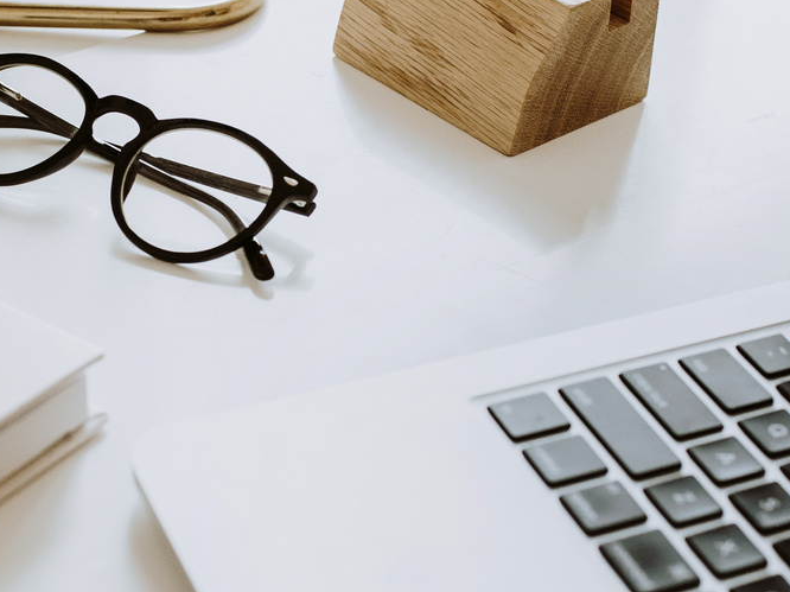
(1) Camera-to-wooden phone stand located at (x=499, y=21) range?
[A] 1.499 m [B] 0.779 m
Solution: [B]
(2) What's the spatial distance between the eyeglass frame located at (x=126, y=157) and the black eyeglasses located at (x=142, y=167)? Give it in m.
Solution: 0.012 m.
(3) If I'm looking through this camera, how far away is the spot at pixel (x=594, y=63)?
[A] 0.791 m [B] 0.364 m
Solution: [A]
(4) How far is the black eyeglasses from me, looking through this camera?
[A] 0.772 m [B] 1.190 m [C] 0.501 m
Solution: [A]
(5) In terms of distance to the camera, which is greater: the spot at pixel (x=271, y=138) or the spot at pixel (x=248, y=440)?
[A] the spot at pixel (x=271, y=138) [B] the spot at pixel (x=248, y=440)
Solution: [A]
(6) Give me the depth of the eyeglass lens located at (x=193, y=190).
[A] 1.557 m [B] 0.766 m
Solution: [B]
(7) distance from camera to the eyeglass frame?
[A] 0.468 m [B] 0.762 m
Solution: [B]
